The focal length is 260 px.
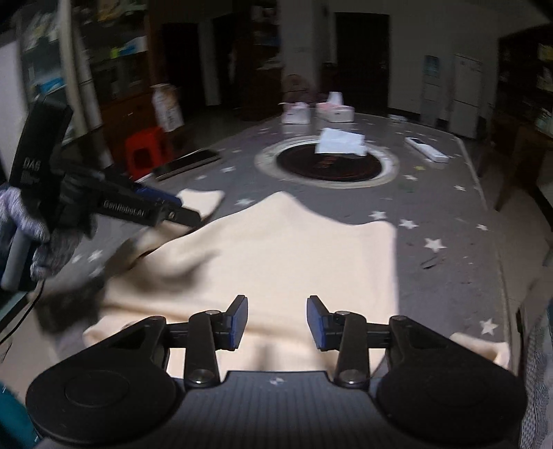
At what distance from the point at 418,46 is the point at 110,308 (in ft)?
16.547

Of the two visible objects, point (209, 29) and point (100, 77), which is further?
point (209, 29)

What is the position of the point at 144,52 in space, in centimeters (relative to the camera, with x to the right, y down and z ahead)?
(-125.1, -176.7, 170.9)

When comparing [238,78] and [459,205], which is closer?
[459,205]

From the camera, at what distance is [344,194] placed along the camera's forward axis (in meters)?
0.404

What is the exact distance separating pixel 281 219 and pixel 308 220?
36mm

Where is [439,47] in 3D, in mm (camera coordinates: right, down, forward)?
(2734, -3223, 2741)

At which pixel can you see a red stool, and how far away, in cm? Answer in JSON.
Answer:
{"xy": [143, 152], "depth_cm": 178.7}

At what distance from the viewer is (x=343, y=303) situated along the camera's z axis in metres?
0.231

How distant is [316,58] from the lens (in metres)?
3.403

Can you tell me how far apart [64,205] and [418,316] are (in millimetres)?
346

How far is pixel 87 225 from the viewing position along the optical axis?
0.623 feet

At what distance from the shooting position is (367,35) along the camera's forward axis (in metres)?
3.264

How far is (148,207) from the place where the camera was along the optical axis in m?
0.187

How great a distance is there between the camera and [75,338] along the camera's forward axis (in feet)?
0.673

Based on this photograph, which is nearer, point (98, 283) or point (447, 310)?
point (447, 310)

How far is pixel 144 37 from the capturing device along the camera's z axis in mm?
1605

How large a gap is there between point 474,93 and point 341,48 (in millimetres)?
2455
